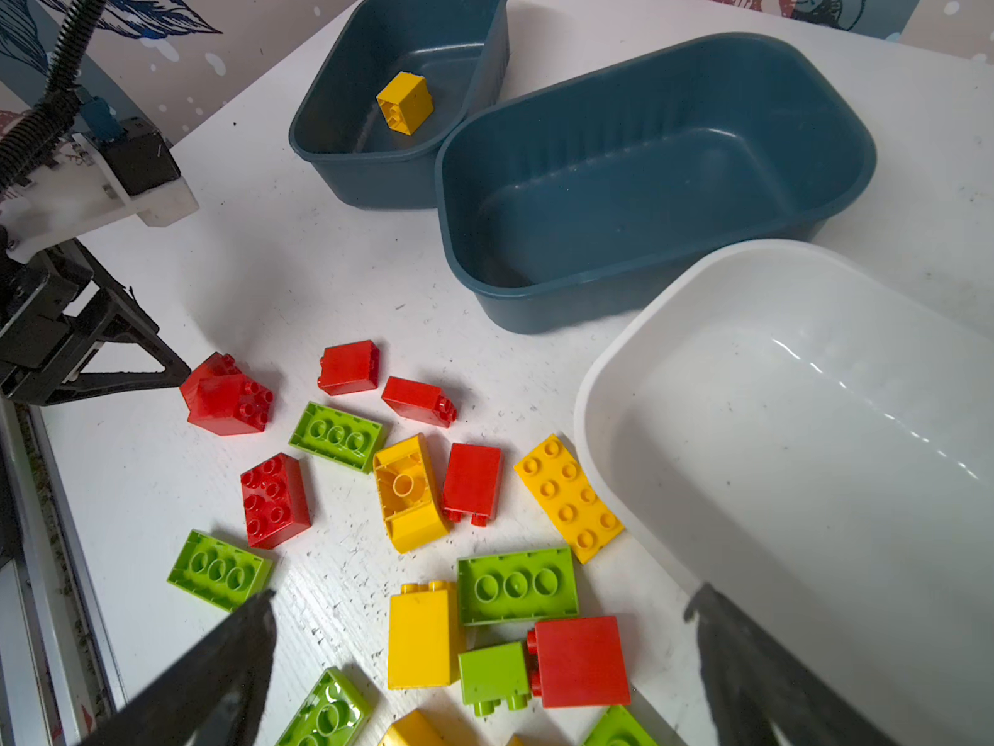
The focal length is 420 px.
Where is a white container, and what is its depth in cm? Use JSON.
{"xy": [835, 457], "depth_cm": 22.6}
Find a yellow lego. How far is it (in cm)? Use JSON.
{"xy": [549, 470], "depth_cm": 25.1}
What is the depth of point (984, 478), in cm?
20.5
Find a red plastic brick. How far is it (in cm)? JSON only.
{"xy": [574, 646], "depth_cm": 19.4}
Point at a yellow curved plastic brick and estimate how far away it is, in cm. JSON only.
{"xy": [407, 489], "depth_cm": 26.2}
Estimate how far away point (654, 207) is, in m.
0.320
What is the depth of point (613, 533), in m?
0.228
